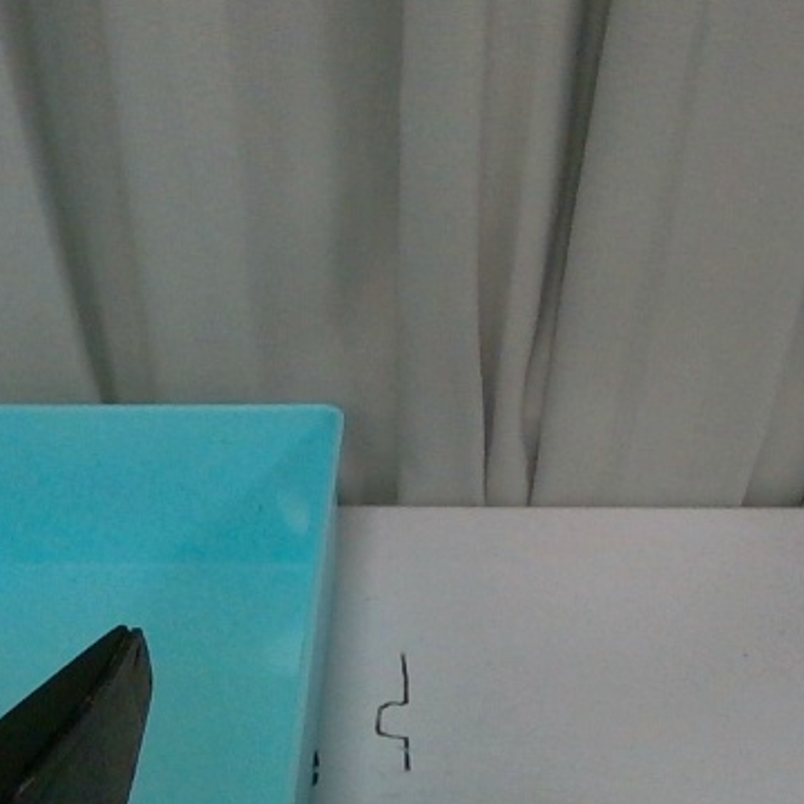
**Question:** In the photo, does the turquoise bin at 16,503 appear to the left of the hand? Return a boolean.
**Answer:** True

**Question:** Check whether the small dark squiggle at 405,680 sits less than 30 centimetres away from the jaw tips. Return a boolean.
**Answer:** False

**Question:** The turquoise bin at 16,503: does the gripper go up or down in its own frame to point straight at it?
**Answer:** down

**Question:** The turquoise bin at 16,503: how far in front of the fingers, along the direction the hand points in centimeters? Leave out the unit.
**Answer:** 32.8

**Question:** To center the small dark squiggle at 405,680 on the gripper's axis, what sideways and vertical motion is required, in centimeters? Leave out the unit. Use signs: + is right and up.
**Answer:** -1.3, -25.4

